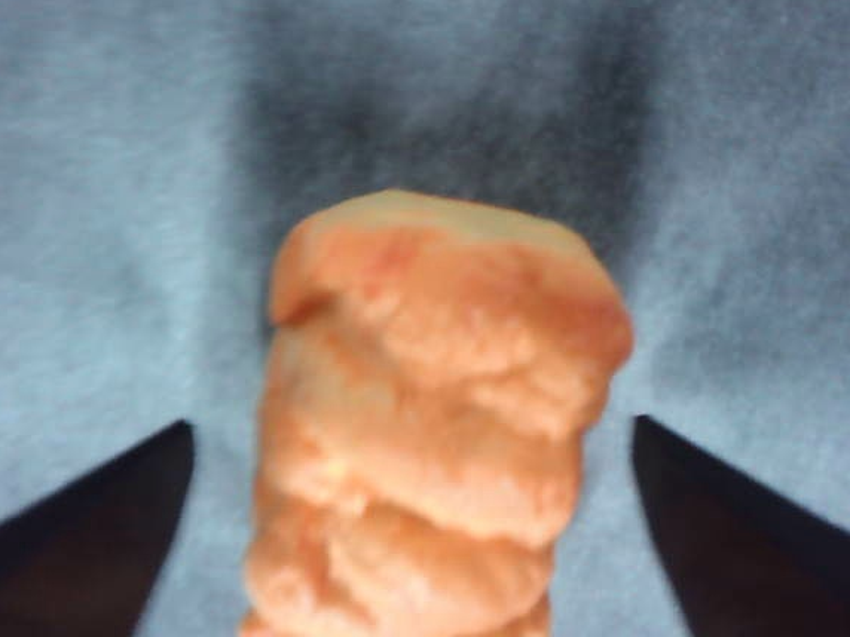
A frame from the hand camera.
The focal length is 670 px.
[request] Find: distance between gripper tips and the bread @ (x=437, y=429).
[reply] 3.5 cm
